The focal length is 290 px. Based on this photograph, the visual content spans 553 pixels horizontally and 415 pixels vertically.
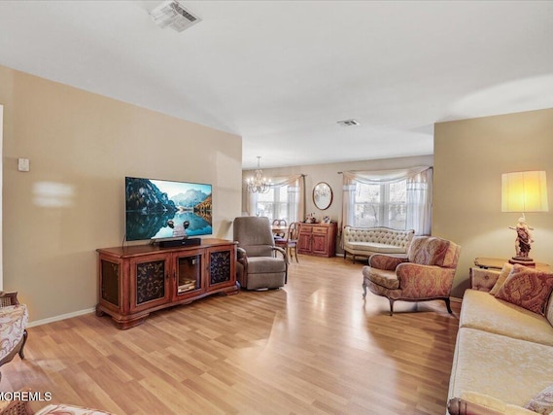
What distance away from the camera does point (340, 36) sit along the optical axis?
206 cm

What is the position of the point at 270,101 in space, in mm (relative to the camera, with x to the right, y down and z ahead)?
(-73, -1221, 3322)

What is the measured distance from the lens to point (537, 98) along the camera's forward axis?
3.18 meters

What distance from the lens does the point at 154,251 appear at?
3.06 m

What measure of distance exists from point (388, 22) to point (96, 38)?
2060 millimetres

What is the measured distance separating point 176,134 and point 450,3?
128 inches

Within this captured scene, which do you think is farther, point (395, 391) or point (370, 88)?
point (370, 88)

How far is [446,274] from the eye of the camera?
11.1 ft

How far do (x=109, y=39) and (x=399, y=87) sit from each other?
103 inches

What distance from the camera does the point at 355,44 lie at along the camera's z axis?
2.16m

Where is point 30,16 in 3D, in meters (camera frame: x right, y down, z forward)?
(-1.62, -1.26, 1.83)

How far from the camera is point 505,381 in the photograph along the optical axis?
4.68 feet

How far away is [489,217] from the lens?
12.3 feet

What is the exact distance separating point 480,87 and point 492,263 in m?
1.89

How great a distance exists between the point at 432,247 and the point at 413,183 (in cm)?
340

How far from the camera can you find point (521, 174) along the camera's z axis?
119 inches

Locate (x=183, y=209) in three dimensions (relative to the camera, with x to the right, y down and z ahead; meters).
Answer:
(-1.23, 0.03, 3.75)

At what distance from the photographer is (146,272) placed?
2982mm

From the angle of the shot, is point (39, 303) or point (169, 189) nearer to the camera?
point (39, 303)

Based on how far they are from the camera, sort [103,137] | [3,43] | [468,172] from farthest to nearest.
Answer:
[468,172] → [103,137] → [3,43]

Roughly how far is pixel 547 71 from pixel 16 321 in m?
4.61

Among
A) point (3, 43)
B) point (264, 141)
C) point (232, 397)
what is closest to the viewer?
point (232, 397)
